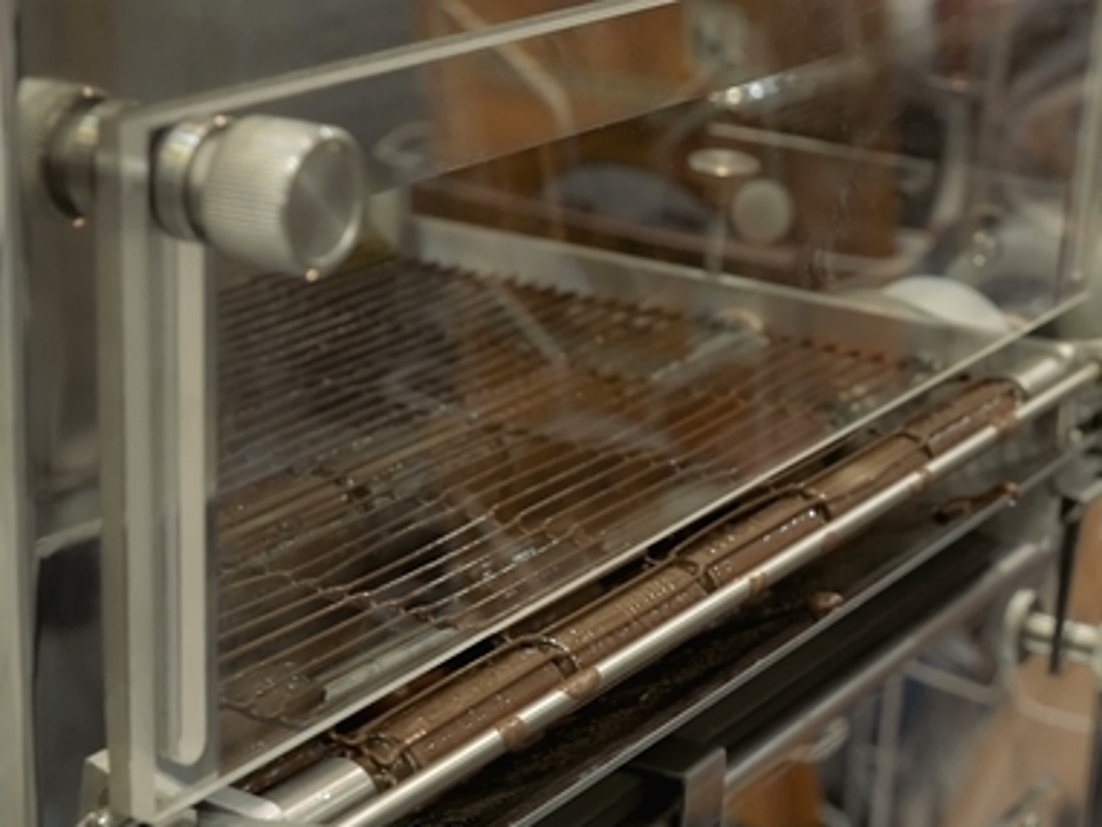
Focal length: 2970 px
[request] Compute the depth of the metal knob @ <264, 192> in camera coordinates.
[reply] 24.0 inches
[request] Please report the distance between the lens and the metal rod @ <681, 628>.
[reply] 32.0 inches
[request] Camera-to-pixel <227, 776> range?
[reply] 27.3 inches
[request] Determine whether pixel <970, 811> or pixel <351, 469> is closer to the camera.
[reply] pixel <351, 469>
